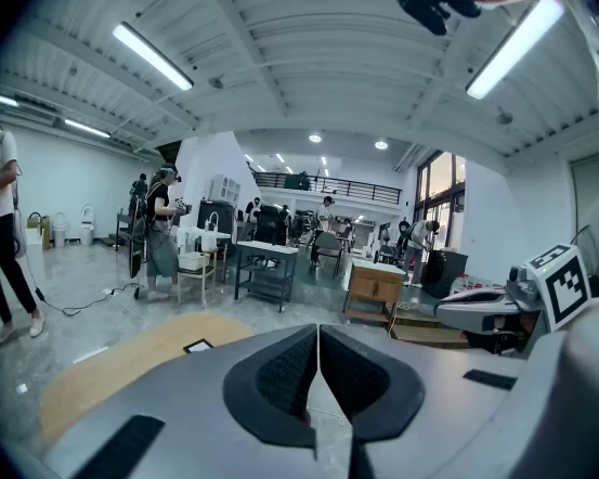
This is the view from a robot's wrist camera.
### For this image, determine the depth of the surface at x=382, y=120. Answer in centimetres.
188cm.

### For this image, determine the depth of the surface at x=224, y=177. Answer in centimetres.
411cm.

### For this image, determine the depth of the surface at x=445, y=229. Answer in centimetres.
371cm.

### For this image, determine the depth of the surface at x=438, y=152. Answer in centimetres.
420cm.

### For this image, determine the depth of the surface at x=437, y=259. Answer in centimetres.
241cm.

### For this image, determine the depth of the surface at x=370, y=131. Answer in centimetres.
200cm.

